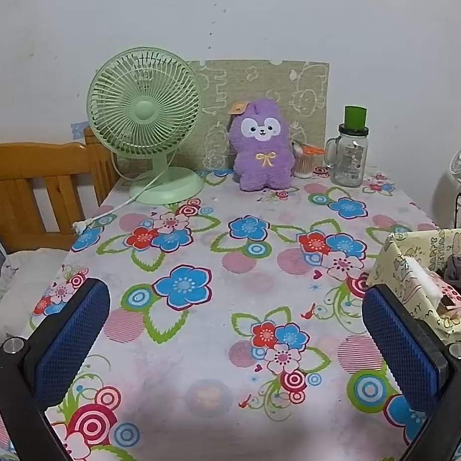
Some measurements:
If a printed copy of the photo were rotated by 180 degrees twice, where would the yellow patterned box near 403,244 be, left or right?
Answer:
Right
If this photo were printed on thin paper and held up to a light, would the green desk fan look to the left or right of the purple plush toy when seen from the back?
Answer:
Right
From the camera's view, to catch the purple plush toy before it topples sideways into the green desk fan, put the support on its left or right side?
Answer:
Left
